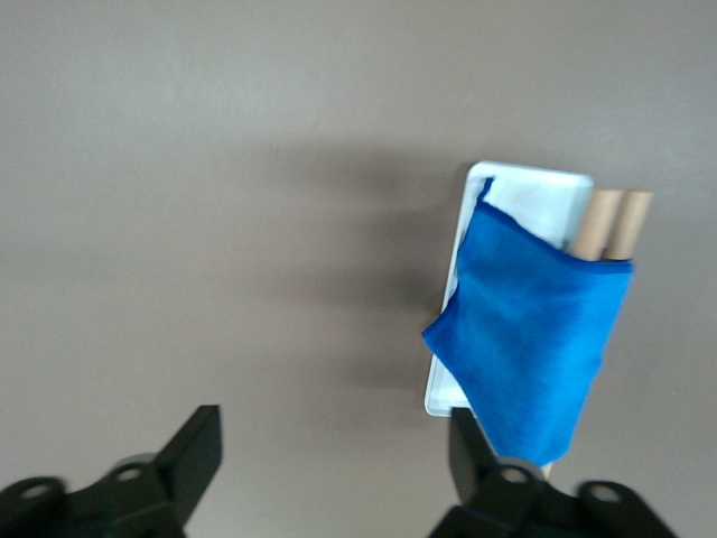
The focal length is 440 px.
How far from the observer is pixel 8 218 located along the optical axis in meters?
0.344

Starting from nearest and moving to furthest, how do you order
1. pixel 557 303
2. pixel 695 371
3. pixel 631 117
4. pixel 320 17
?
pixel 557 303, pixel 320 17, pixel 631 117, pixel 695 371

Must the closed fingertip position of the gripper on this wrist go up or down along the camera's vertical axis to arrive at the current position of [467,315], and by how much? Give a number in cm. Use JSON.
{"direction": "up", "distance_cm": 2.9}

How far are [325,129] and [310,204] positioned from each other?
61 millimetres

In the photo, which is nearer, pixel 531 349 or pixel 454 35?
pixel 531 349

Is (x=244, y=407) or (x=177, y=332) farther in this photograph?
(x=244, y=407)

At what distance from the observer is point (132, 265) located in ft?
1.191

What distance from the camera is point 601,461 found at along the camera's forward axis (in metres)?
0.463

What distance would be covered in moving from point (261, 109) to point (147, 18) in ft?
0.328

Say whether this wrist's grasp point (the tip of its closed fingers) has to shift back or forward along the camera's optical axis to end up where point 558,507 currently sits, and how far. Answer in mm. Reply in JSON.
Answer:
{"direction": "back", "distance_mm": 61}

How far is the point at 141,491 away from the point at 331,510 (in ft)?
1.314

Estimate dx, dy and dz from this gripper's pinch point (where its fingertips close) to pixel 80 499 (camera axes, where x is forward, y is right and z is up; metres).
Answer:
(-0.056, -0.060, 0.006)

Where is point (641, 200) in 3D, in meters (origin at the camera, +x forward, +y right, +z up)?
(0.267, 0.173, 0.046)

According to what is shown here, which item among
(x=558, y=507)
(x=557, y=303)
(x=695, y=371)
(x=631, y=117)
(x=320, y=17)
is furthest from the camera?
(x=695, y=371)

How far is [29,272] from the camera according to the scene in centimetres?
35.8

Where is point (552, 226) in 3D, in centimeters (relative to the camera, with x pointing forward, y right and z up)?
(37.6, 16.6, 4.1)

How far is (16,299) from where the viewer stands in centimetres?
36.3

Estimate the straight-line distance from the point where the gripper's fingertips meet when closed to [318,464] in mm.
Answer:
302

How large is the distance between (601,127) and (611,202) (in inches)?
6.39

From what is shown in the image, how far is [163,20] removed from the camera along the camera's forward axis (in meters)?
0.314

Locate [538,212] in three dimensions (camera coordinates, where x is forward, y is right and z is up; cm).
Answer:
(37.1, 15.1, 5.3)

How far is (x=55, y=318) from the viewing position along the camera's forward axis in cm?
37.0

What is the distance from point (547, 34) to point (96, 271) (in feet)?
1.356

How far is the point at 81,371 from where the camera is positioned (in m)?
0.386

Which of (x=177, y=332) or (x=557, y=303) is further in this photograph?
(x=177, y=332)

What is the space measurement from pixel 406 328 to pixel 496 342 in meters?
0.104

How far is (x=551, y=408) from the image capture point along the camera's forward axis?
0.928ft
